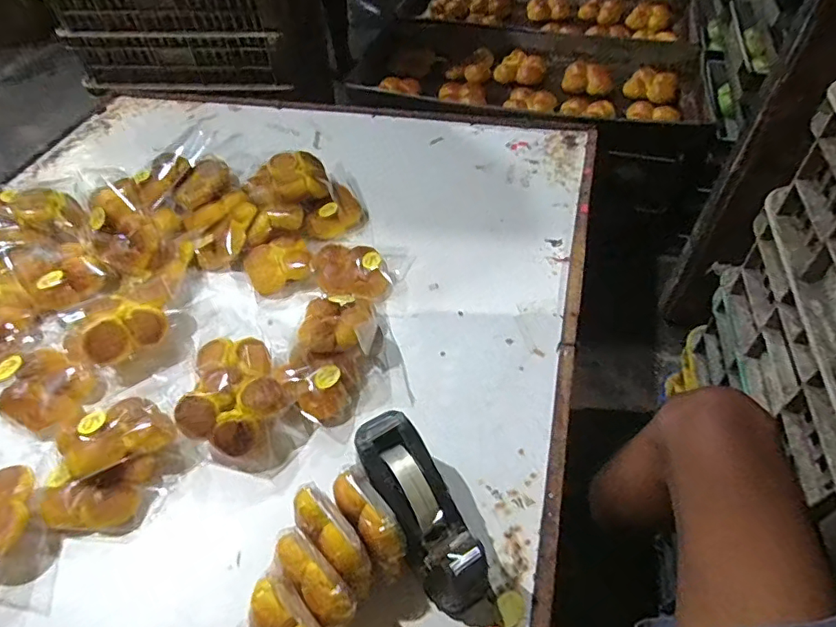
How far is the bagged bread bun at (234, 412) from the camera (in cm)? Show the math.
Edge pixels: (203, 345), (274, 468)
Physical size ≈ 19.2 cm
Size in the image = √((274 − 203)² + (468 − 345)²) = 142 px
Focal length ≈ 520 px
Distance from the camera = focal length × physical size / size in the image = 520 × 19.2 / 142 = 70.3 cm
